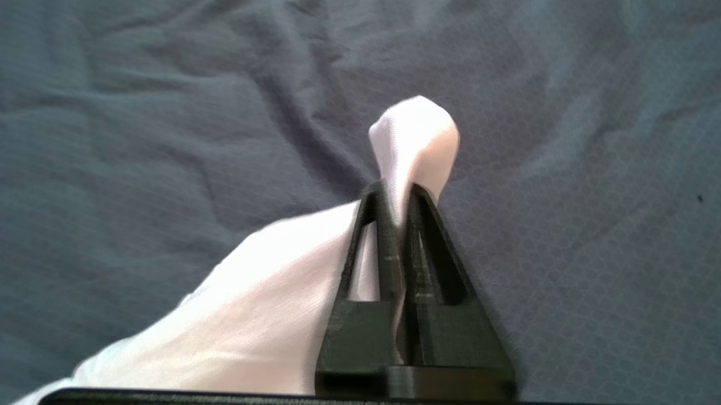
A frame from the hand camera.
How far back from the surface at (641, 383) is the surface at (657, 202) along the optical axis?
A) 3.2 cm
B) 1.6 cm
A)
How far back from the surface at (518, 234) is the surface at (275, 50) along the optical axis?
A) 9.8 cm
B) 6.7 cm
B)
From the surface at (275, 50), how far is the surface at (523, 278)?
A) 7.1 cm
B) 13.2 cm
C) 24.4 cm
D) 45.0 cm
C)
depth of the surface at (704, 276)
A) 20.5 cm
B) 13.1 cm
A)
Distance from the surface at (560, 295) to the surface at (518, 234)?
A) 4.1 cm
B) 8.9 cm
A)
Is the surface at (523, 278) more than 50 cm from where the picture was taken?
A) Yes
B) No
B)
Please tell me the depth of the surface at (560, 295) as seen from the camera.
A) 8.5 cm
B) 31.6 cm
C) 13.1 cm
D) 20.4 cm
D)
